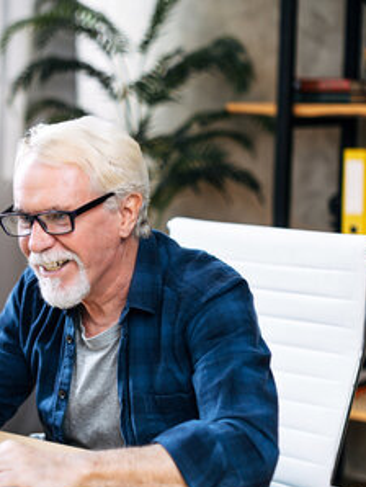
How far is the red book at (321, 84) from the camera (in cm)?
333.2
